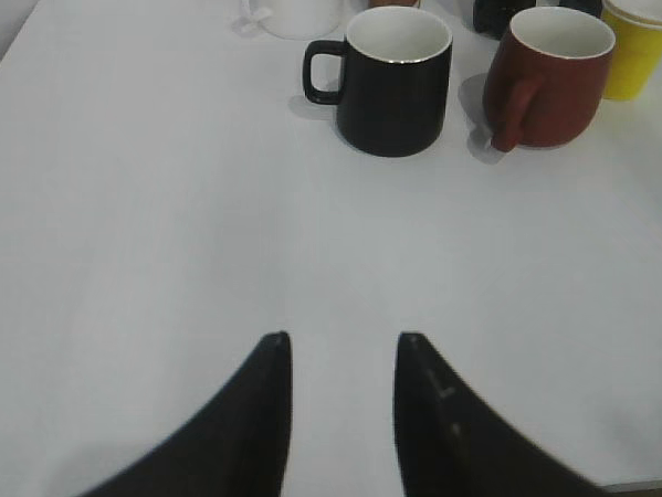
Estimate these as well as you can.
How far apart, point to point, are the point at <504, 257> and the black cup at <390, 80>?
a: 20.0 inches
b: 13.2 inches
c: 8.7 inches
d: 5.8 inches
d: 5.8 inches
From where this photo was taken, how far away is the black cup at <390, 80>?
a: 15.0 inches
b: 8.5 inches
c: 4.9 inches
a: 15.0 inches
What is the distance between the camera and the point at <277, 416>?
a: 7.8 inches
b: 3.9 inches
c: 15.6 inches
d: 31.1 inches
b: 3.9 inches
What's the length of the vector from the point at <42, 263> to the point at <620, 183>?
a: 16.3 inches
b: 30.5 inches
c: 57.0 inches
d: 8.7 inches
a: 16.3 inches
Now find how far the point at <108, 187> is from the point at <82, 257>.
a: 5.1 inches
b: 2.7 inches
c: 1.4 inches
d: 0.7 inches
b: 2.7 inches
